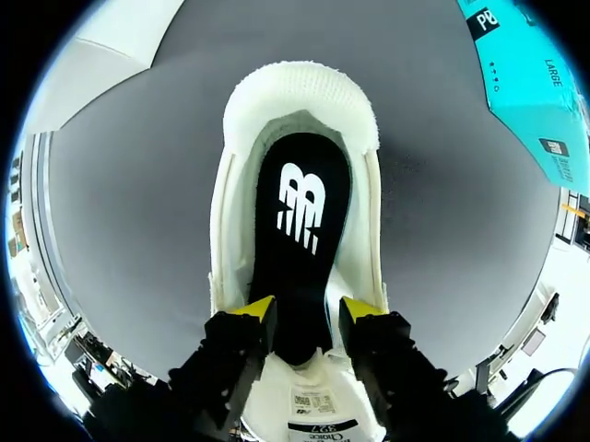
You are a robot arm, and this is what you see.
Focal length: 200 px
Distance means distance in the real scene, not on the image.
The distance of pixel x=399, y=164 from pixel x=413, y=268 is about 114 mm.
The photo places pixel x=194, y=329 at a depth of 208 mm.
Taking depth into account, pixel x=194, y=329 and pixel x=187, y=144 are 233 mm apart.
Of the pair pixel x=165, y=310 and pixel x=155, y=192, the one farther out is pixel x=165, y=310.
